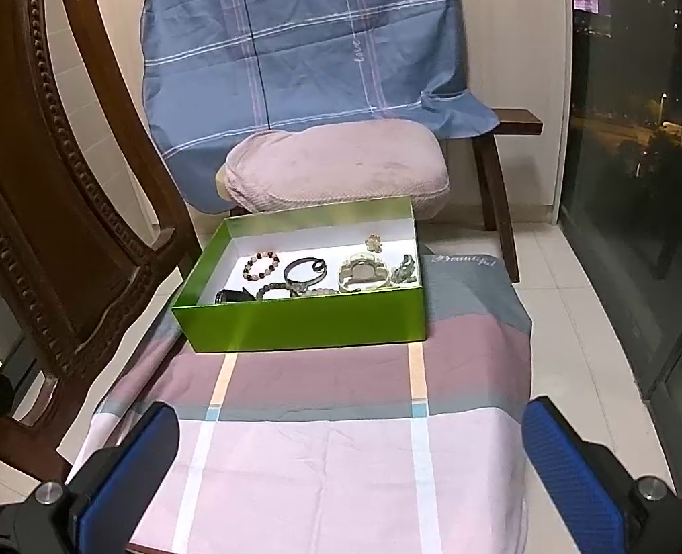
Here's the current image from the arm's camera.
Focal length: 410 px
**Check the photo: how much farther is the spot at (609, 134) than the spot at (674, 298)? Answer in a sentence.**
The depth of the spot at (609, 134) exceeds that of the spot at (674, 298) by 0.259 m.

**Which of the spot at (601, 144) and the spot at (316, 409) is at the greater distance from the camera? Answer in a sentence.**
When the spot at (601, 144) and the spot at (316, 409) are compared by camera distance, the farther is the spot at (601, 144).

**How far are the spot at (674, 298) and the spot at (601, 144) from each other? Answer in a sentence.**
The spot at (601, 144) lies at a distance from the spot at (674, 298) of about 0.537 m.

